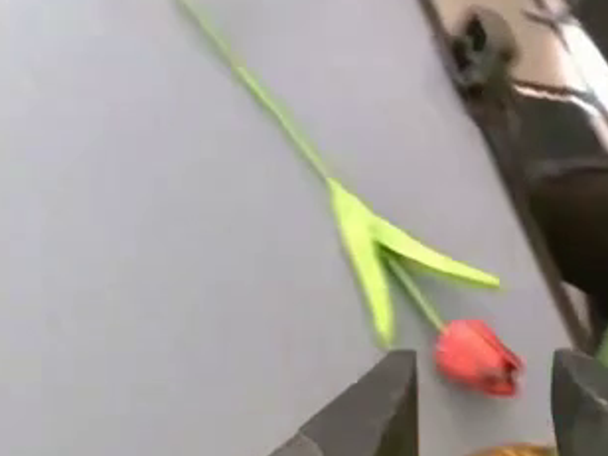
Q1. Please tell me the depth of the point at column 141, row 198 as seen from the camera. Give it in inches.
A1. 13.3 inches

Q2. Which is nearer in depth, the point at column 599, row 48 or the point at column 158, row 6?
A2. The point at column 158, row 6

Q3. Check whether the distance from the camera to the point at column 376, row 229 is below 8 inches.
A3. No

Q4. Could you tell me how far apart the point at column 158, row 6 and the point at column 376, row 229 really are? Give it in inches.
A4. 7.8 inches

